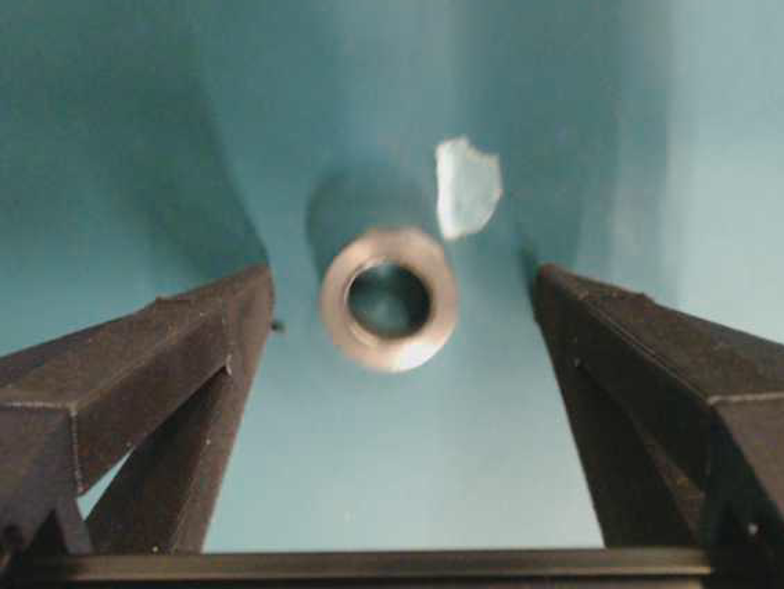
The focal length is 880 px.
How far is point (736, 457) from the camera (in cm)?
8.0
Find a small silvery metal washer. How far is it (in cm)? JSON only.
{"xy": [389, 297], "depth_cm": 15.9}
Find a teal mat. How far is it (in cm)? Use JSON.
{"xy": [751, 131], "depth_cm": 15.3}
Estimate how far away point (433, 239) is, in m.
0.157
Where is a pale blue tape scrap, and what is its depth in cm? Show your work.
Pixel: (468, 184)
Opposite edges: (468, 139), (470, 233)
Span in pixels = √((470 − 468)² + (233 − 139)²) = 94 px
True span ≈ 1.7 cm
Distance from the camera = focal length × true span / span in pixels = 880 × 1.7 / 94 = 15.9 cm
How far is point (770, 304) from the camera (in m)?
0.160
